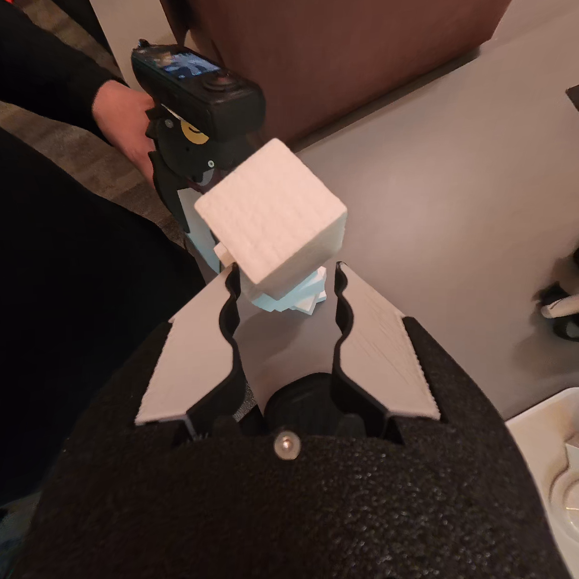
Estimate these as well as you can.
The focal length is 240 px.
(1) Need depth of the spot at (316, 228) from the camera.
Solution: Approximately 10.0 cm
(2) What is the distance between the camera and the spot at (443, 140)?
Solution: Approximately 34.6 cm
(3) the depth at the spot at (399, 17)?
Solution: Approximately 27.8 cm
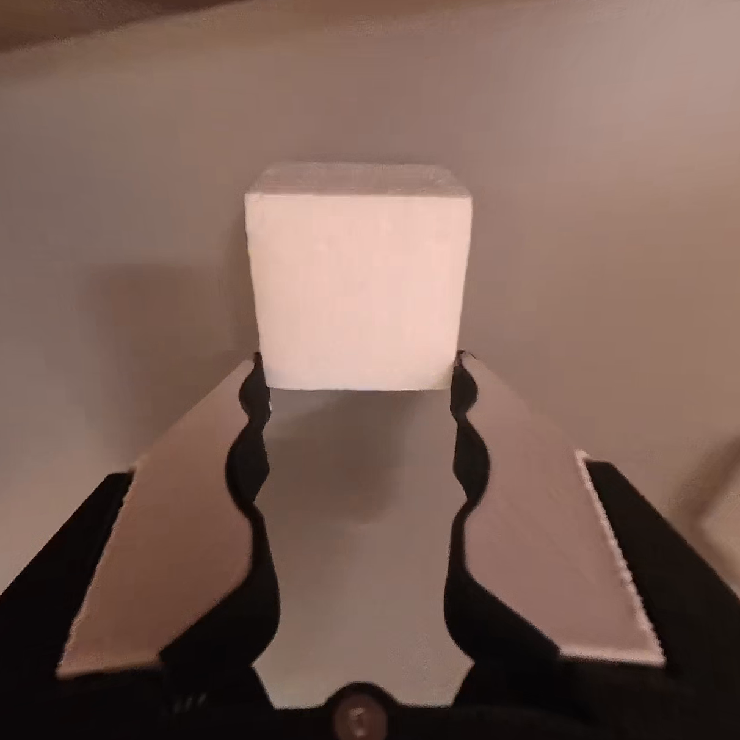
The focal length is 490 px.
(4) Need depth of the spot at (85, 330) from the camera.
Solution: Approximately 18.6 cm
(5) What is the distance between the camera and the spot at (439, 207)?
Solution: Approximately 11.5 cm
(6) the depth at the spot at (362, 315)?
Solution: Approximately 12.5 cm
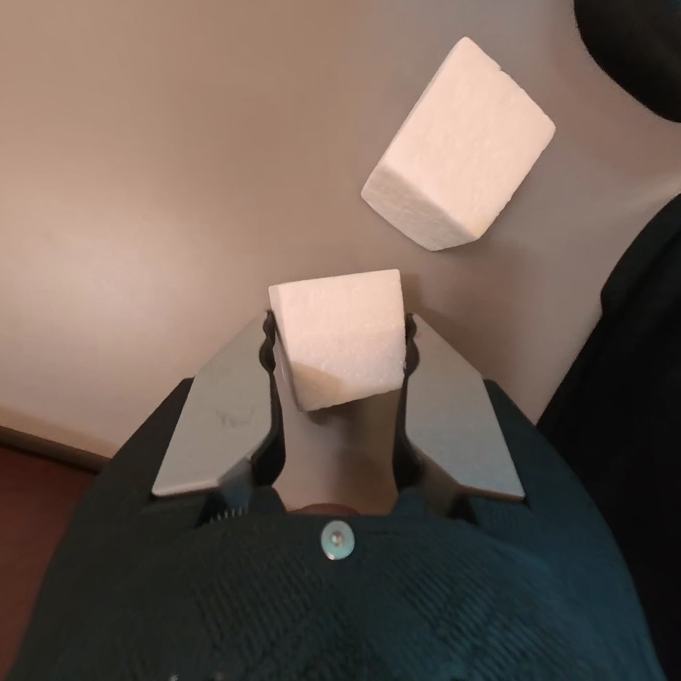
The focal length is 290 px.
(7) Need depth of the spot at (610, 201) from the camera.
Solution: Approximately 16.7 cm
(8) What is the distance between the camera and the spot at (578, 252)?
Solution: Approximately 17.1 cm
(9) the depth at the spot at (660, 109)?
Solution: Approximately 15.7 cm
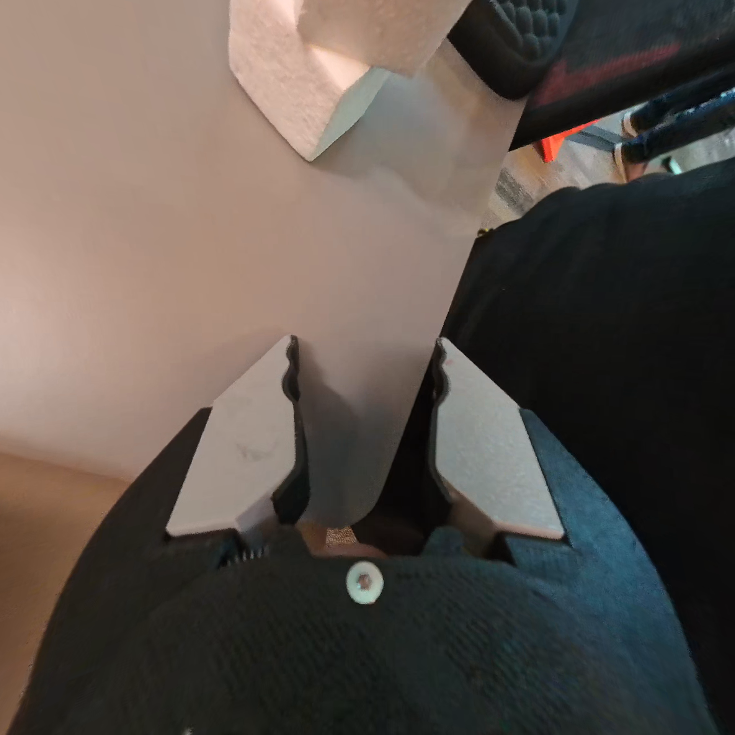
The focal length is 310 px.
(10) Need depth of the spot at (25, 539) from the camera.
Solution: Approximately 13.6 cm
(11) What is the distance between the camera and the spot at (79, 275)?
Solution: Approximately 11.5 cm
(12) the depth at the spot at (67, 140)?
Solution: Approximately 11.4 cm
